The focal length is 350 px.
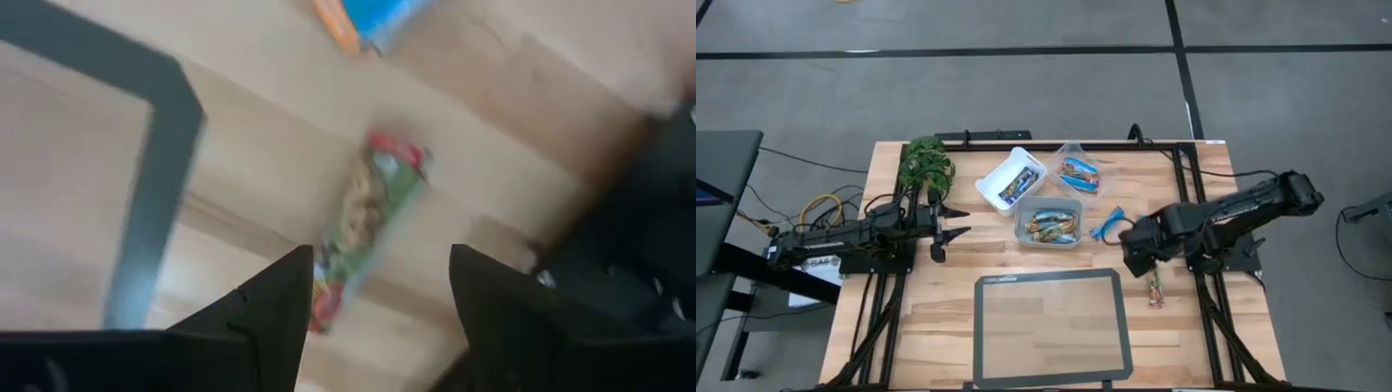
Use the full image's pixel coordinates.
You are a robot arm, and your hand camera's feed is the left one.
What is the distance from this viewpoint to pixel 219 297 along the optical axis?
225 millimetres

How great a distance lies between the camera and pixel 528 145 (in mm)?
187

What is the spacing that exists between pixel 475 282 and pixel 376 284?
0.14 metres

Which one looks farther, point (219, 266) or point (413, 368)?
point (413, 368)

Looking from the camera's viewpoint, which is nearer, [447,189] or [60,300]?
[447,189]

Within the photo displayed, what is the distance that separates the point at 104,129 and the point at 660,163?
0.917ft

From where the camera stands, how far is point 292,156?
188mm

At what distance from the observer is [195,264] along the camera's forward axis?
0.705 feet

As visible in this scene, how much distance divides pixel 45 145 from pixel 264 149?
11.6 centimetres

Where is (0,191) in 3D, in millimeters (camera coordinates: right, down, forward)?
(-193, -4, 194)

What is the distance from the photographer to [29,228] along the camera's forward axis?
204 millimetres

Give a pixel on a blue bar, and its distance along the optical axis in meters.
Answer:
(375, 17), 0.142 meters

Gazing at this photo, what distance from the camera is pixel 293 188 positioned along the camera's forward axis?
0.20 meters

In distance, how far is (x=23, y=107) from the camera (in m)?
0.18

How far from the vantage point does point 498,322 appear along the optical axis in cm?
7.7

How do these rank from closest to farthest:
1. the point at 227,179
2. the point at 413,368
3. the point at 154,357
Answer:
the point at 154,357, the point at 227,179, the point at 413,368

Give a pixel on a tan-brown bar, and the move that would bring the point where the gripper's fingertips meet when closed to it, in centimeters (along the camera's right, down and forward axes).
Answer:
(359,222), offset (-0.5, -0.5, 7.9)

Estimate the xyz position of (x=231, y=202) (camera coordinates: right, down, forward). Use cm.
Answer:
(-6.6, 0.3, 19.9)

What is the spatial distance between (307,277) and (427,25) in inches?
5.17
